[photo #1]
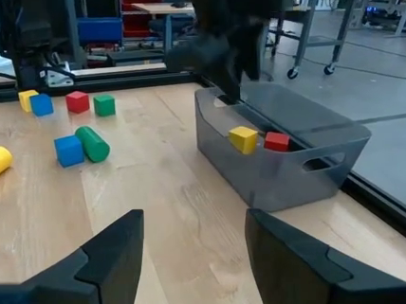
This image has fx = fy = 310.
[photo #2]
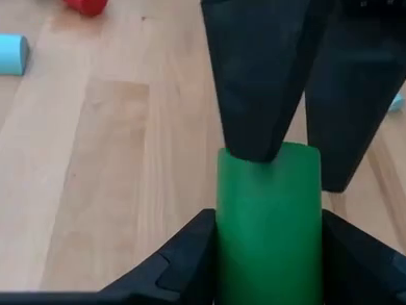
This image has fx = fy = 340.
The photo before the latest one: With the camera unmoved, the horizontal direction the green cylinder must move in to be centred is right.
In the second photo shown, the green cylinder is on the right.
